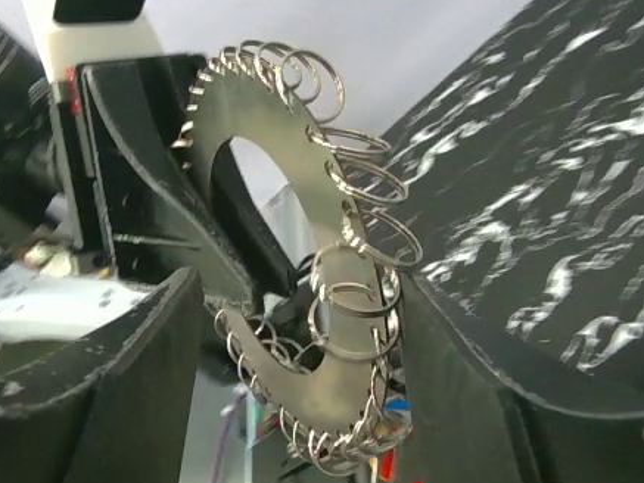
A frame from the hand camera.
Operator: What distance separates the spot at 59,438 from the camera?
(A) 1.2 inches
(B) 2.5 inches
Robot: B
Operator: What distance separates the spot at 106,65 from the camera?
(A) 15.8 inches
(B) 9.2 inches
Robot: B
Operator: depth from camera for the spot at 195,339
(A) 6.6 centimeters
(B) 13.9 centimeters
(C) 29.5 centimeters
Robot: B
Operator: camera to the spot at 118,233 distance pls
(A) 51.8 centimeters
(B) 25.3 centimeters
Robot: B
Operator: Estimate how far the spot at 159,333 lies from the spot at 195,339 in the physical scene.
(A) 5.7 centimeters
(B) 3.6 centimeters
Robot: B
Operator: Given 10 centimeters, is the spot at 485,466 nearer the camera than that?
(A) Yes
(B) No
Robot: A
